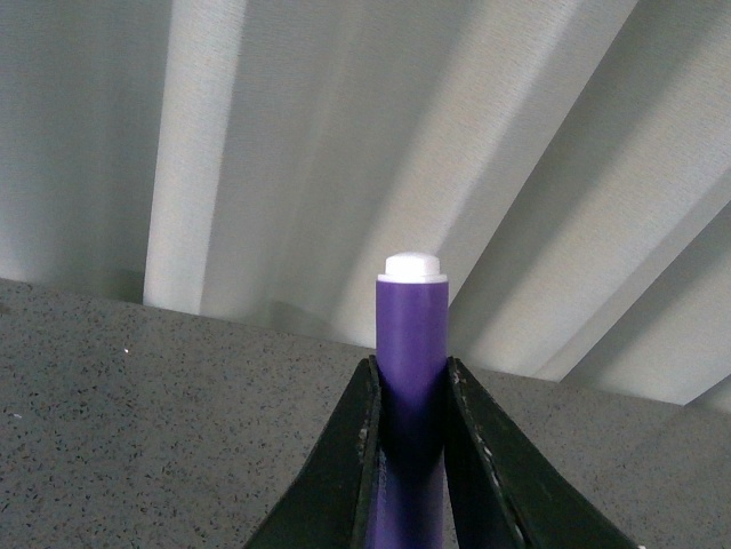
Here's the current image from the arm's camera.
the point at (546, 259) camera depth	0.378 meters.
the point at (696, 291) distance to camera	0.418 meters.
camera range to the point at (22, 241)	0.306 meters.
the point at (227, 280) distance to camera	0.339 meters.
the point at (546, 259) / the point at (696, 291) distance	0.163 meters.
est. distance the point at (231, 125) to the point at (114, 419)	0.182 meters.
the point at (651, 126)-the point at (231, 125) closer to camera	The point at (231, 125).
